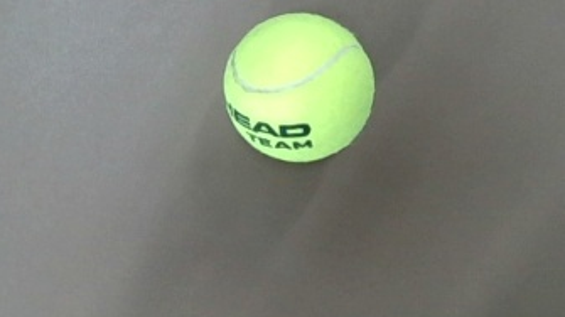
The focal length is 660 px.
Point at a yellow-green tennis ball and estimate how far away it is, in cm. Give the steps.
Location: (299, 73)
Edge pixels: (225, 87), (373, 87)
Size in the image = 373 - 225 = 148 px
Actual size ≈ 6.3 cm
Depth = focal length · actual size / size in the image = 660 · 6.3 / 148 = 28.1 cm
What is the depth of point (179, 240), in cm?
33.2
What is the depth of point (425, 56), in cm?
32.0
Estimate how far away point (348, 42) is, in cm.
27.4
